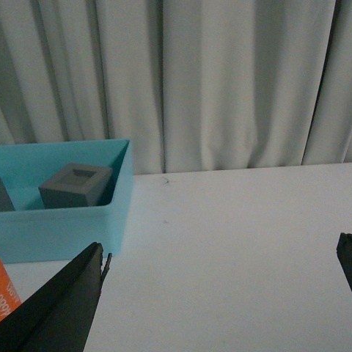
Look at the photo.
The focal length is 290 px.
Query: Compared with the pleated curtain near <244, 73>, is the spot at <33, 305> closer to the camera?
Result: Yes.
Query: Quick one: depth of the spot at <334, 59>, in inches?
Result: Close to 21 inches.
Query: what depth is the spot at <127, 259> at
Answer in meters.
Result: Its depth is about 0.46 meters.
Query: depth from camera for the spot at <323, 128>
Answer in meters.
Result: Estimated at 0.63 meters.
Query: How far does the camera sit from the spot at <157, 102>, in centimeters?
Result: 60 centimeters or so.
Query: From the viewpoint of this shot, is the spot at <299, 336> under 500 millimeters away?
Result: Yes.
